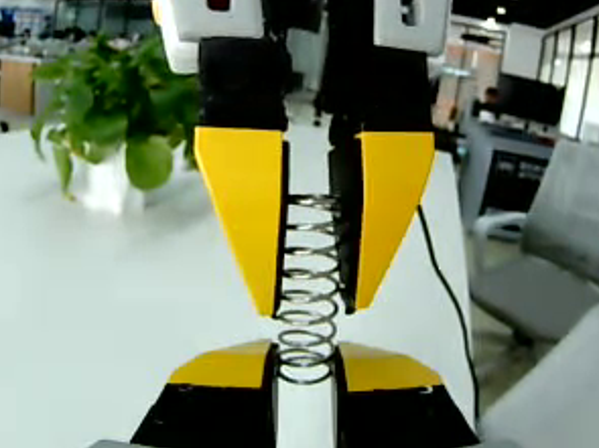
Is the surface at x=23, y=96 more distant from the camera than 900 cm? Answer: no
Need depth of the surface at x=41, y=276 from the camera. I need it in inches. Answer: 17.8 in
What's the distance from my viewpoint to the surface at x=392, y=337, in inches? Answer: 18.6 in
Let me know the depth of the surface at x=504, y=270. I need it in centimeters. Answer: 142.4 cm
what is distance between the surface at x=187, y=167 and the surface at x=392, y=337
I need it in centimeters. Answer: 64.9 cm
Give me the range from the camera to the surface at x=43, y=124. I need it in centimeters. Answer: 64.1 cm
